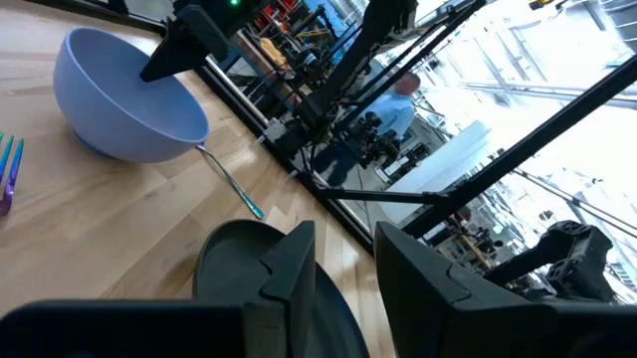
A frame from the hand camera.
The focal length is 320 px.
Q: Need depth of the surface at column 440, row 209 from the camera. Round it.
A: 78 centimetres
Q: Work out which of the surface at column 166, row 148 and the surface at column 143, row 40 is closer to the camera.
A: the surface at column 166, row 148
Q: Distance of the surface at column 215, row 150 from the lens? Round it.
A: 54 centimetres
